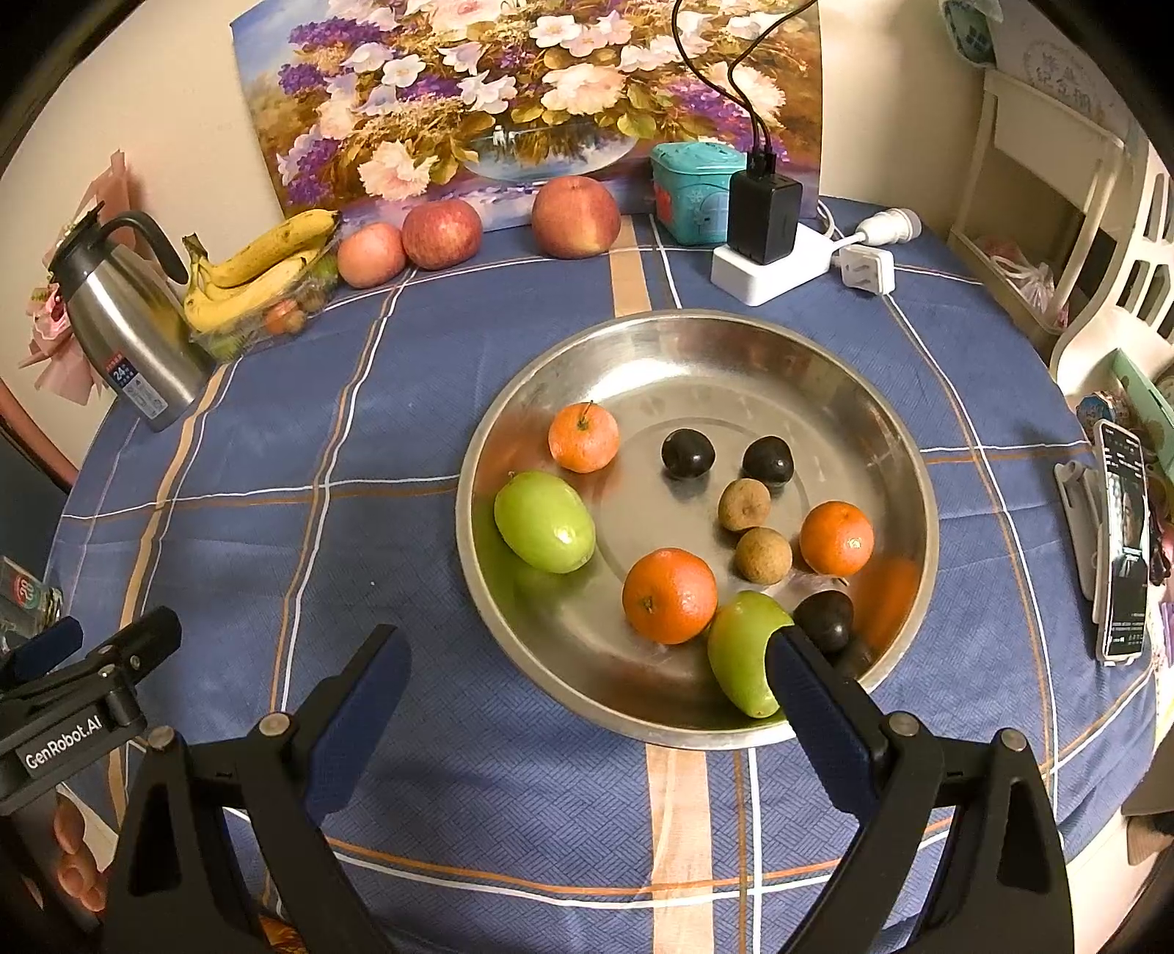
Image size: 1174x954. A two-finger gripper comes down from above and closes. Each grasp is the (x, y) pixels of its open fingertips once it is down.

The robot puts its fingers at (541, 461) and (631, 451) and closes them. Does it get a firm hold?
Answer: Yes

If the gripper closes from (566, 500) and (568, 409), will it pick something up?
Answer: No

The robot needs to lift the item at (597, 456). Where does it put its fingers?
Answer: [[533, 460], [638, 440]]

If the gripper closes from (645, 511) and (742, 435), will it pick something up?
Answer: Yes

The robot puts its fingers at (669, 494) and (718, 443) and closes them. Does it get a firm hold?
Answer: Yes

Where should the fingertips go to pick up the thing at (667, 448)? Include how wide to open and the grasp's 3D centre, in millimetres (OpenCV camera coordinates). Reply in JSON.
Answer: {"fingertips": [[679, 417], [696, 518]], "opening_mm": 64, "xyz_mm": [53, -21, 228]}

